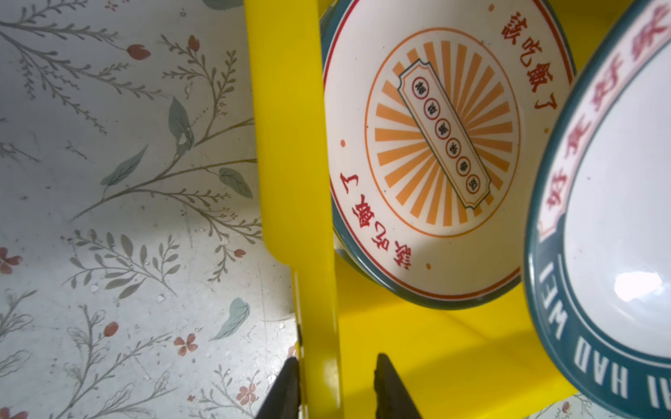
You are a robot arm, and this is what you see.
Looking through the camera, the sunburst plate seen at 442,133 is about 17.2 cm away.
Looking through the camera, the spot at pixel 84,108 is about 13.9 cm away.
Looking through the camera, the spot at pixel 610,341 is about 11.5 cm away.
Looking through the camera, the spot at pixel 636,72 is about 8.5 cm away.
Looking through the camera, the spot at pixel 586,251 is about 10.5 cm away.
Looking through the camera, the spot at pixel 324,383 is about 8.2 cm away.
